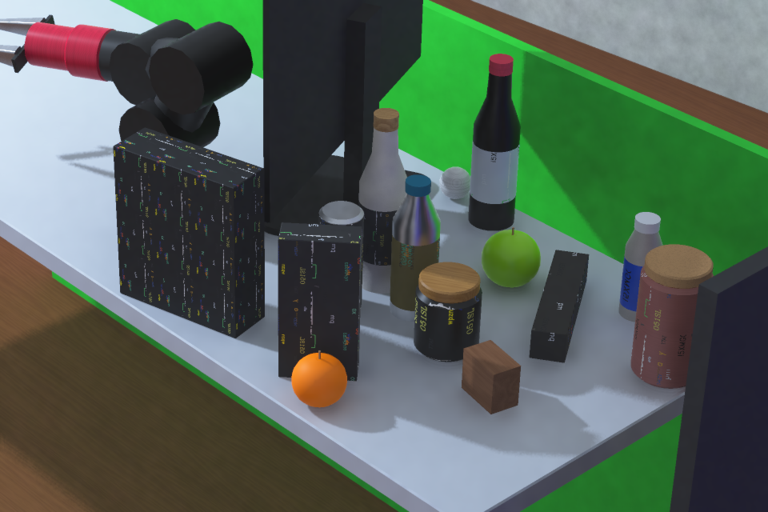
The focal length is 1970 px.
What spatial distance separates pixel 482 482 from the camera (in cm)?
208.8

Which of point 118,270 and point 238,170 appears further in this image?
point 118,270

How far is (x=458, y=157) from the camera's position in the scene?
2897mm

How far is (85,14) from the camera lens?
3.094m

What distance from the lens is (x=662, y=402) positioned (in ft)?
7.291

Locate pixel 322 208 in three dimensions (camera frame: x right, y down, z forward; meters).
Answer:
(-0.072, -0.056, 2.311)

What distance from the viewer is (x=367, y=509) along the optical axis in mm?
3326

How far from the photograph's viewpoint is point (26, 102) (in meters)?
2.825

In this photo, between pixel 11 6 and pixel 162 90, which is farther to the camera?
pixel 11 6

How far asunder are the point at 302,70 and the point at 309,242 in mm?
268

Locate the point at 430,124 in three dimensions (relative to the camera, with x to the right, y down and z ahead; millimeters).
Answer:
(68, -195, 2918)

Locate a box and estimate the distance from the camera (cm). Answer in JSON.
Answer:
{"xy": [319, 294], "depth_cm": 218.5}

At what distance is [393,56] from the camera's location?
8.609 ft

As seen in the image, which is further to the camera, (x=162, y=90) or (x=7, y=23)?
(x=7, y=23)

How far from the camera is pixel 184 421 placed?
11.576 ft

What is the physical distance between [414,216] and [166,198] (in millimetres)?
289

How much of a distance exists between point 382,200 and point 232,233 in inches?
7.99

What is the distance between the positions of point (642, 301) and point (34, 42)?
89.3 cm

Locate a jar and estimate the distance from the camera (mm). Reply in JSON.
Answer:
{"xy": [447, 310], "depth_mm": 2238}
